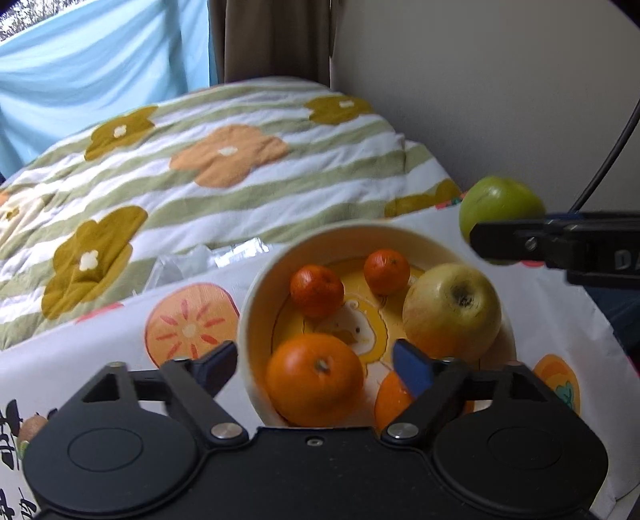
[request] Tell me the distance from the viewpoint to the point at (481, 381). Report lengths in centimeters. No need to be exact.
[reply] 9 centimeters
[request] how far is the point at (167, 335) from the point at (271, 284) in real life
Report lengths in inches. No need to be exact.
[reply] 4 inches
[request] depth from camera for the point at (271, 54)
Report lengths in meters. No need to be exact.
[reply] 1.02 meters
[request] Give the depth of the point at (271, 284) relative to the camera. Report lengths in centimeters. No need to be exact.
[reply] 21 centimeters
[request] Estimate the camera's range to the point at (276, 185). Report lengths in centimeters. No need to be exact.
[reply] 60 centimeters
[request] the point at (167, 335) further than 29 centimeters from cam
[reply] No
